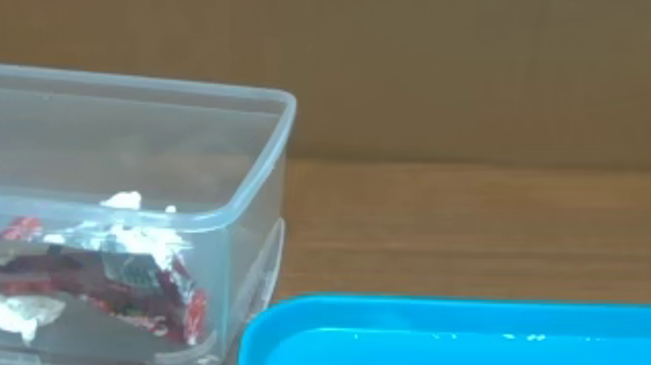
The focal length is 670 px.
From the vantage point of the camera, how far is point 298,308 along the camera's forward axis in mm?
380

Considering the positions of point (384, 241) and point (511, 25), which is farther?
point (511, 25)

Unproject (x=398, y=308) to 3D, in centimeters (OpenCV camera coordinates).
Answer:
(4.4, 7.5, 38.6)

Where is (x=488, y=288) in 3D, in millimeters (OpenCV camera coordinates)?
(109, 71, 433)

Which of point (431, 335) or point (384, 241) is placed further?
point (384, 241)

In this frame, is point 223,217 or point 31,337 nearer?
point 223,217

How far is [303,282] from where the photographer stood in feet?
1.418

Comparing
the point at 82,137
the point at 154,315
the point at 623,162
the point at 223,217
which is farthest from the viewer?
the point at 623,162

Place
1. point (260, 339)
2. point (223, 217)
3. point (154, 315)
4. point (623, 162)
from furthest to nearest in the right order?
point (623, 162)
point (260, 339)
point (154, 315)
point (223, 217)

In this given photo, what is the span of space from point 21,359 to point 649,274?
407mm

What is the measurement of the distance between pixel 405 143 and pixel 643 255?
0.231m

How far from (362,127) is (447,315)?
0.262 meters

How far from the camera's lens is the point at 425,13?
0.569 metres

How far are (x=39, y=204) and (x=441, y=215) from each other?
31.5 cm

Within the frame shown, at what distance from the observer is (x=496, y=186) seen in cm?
57.6

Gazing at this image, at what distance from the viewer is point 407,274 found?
445mm

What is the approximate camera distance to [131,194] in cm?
47.9

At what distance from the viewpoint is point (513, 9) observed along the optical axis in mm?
567

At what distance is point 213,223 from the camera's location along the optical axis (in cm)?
29.0

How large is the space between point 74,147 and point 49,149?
19 millimetres

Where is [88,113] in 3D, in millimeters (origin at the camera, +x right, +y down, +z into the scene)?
(-159, -46, 457)

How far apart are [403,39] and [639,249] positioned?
25.8 centimetres

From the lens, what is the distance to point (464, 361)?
1.191ft
